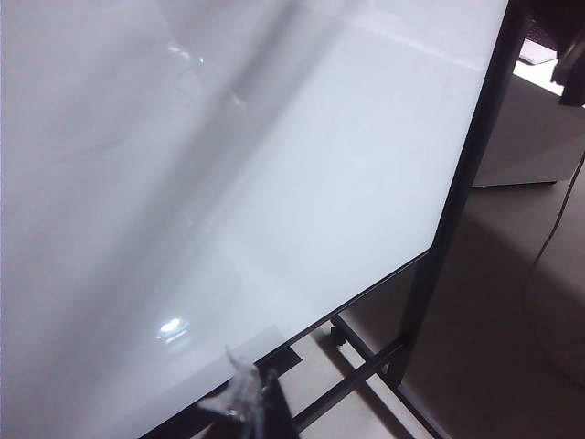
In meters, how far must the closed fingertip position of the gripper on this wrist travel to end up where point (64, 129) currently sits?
0.234

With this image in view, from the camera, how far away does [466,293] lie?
149.5 cm

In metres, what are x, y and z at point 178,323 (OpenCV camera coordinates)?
(-0.127, 0.107, 0.433)

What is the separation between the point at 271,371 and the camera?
57.3 cm

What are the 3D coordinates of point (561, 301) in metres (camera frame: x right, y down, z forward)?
(0.912, 0.282, 1.456)

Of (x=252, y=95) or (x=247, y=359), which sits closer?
(x=252, y=95)

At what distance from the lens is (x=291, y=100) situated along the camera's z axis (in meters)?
0.351

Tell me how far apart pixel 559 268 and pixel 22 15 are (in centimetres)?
177.0

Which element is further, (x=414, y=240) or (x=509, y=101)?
(x=509, y=101)

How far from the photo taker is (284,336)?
23.35 inches

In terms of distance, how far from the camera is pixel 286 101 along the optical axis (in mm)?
348

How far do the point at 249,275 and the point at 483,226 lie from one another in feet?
4.945

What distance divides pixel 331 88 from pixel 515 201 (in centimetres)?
171.3

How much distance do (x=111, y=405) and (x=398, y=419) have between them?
37.80 inches

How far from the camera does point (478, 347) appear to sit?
134.2 centimetres

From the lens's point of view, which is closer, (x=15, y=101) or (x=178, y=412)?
(x=15, y=101)

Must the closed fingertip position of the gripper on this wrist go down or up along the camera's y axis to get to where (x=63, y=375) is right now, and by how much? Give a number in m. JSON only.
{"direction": "down", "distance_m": 0.103}

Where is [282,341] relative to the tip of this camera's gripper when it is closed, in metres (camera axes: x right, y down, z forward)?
(-0.016, 0.137, 0.504)

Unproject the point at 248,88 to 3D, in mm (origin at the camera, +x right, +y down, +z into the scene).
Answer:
(-40, -102, 319)

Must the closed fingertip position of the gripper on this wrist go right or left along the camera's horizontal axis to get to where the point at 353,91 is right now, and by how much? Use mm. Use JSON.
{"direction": "right", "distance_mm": 59}

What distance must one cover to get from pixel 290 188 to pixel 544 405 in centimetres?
120.6

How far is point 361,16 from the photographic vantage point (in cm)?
34.4

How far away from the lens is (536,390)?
1.237 m

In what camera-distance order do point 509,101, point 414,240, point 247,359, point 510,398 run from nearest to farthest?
point 247,359, point 414,240, point 510,398, point 509,101

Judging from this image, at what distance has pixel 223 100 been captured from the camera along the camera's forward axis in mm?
312

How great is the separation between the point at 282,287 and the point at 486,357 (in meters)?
1.067

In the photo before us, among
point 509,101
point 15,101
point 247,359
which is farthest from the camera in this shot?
point 509,101
